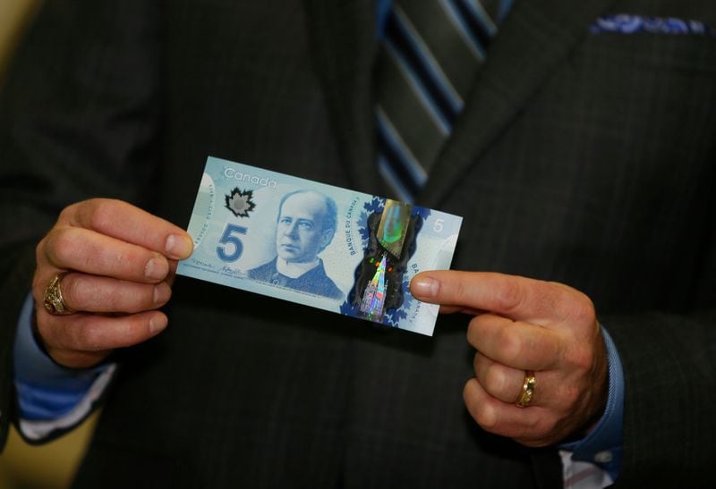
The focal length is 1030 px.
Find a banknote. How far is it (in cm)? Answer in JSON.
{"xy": [317, 245], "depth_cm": 60.4}
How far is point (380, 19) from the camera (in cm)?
69.5
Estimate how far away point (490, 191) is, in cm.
66.5
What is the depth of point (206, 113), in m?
0.705
